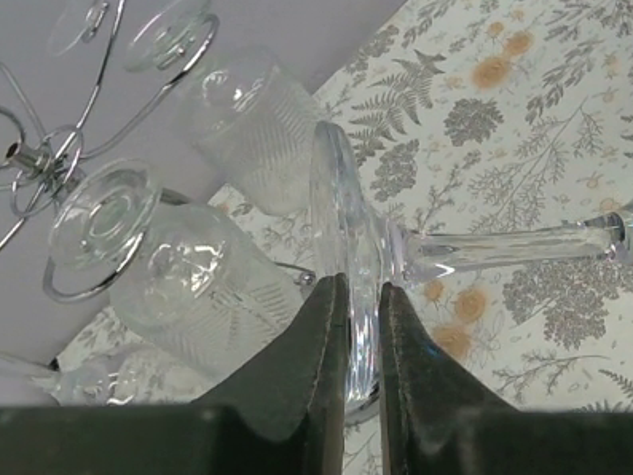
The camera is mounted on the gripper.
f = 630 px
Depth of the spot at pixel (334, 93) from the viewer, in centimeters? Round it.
74 cm
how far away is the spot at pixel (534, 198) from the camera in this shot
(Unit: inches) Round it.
21 in
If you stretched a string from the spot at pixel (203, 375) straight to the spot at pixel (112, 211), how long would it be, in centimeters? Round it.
10 cm
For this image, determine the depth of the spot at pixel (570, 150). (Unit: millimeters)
536 mm
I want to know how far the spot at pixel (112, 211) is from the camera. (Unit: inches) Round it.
10 in
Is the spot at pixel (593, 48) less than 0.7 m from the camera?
yes
